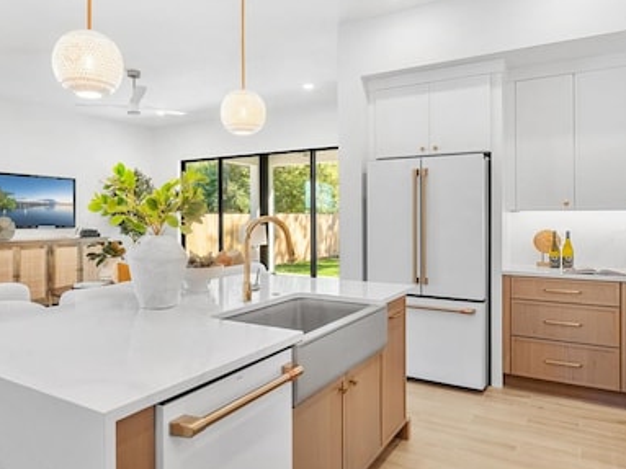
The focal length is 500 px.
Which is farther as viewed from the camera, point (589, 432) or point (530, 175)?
point (530, 175)

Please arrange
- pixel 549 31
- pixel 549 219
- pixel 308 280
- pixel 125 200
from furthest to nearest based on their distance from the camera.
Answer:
pixel 549 219 → pixel 549 31 → pixel 308 280 → pixel 125 200

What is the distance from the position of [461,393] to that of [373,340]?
5.66 feet

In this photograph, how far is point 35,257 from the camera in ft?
19.3

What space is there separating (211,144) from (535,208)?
5.04 metres

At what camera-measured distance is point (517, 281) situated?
3.63 meters

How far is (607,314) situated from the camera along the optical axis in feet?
11.0

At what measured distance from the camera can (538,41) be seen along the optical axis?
3.35 meters

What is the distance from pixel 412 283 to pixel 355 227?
622 millimetres

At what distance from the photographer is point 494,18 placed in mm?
3469

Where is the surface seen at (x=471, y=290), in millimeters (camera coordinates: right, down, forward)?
(1112, 389, 3591)

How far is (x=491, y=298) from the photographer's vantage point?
3.65 m

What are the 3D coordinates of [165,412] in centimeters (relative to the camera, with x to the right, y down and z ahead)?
(-33, 39, 109)

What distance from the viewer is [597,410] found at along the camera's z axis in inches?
131

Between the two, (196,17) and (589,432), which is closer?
(589,432)

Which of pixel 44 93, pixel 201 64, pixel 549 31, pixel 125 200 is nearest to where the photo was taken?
pixel 125 200

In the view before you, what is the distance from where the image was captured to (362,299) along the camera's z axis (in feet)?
7.68

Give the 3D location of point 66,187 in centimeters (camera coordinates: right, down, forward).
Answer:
(-350, -67, 680)

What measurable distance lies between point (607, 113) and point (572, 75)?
0.36 m

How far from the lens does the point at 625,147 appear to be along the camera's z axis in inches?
140

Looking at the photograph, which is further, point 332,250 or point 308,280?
point 332,250

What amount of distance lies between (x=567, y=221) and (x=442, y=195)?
3.59 feet

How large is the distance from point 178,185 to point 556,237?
9.94ft
